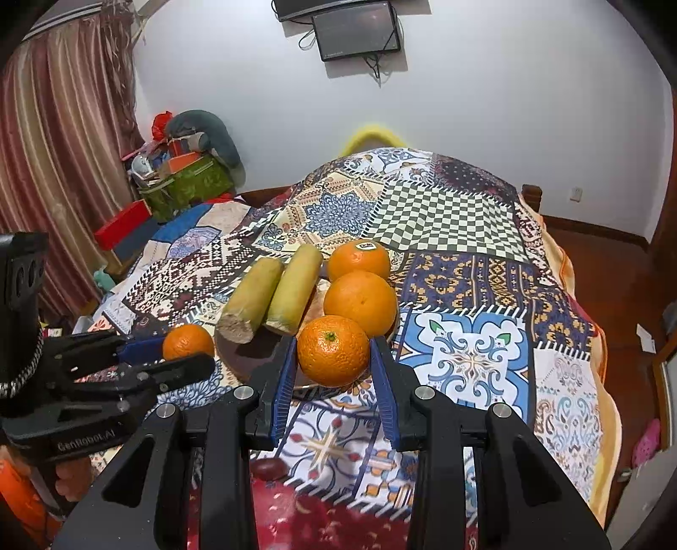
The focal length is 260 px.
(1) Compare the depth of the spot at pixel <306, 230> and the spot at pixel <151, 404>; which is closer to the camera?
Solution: I'd say the spot at pixel <151, 404>.
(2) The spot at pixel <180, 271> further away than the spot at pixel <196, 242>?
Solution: No.
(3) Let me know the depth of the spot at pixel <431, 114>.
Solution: I'd estimate 1042 mm.
